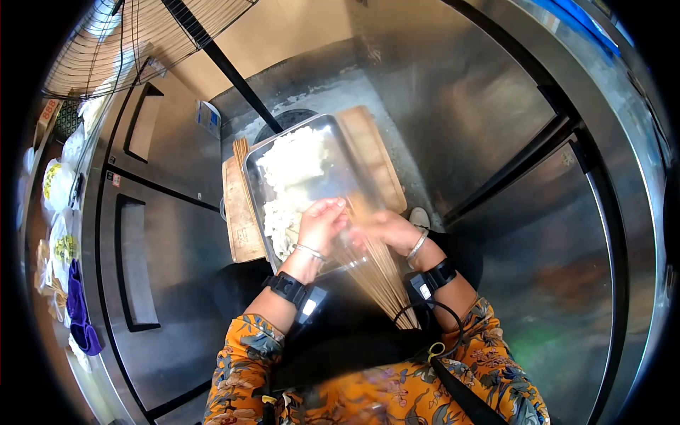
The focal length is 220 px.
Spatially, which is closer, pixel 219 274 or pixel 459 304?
pixel 459 304

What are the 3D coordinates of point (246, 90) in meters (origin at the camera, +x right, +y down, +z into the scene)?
(-0.344, -0.424, 0.580)

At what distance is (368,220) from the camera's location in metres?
0.380

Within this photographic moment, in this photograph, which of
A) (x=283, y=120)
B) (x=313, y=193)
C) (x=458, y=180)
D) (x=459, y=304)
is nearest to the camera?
(x=459, y=304)

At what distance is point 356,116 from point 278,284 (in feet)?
1.563

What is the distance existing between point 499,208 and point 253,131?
3.868 feet

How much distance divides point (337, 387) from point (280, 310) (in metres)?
0.152

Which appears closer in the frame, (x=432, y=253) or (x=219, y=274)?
(x=432, y=253)

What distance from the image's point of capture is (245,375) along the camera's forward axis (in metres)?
0.200

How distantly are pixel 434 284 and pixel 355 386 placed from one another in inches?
8.23

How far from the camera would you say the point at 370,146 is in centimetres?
53.5

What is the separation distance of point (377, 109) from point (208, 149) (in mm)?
851

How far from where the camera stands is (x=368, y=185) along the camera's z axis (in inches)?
20.39

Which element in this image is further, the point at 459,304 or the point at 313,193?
the point at 313,193

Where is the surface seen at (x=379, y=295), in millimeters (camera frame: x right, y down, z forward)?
(56, 141, 377)

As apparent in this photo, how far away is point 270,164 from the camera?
498 mm

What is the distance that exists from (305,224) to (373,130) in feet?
1.095

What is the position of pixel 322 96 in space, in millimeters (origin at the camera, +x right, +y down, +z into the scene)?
(-148, -669, 1069)

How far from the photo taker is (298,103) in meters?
1.059

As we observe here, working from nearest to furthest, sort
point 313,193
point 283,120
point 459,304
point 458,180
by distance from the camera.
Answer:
point 459,304 → point 458,180 → point 313,193 → point 283,120

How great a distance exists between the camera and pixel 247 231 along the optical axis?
549mm

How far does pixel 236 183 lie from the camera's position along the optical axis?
58.8 centimetres

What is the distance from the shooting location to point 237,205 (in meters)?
0.571
